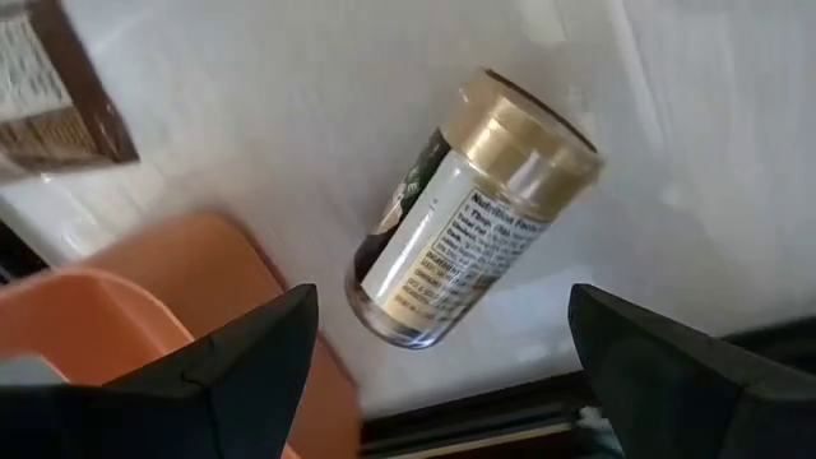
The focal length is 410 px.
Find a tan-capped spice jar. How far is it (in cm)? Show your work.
Location: (472, 203)
Edges: (409, 173), (512, 264)
Apparent size = √((512 − 409)² + (264 − 173)²) = 137 px
Real size ≈ 5.2 cm
Distance from the camera = focal length × real size / apparent size = 410 × 5.2 / 137 = 15.6 cm
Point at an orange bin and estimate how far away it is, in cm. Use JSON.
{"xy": [128, 318], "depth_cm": 26.8}
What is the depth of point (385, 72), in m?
0.182
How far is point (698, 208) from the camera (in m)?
0.195
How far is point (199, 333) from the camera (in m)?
0.165
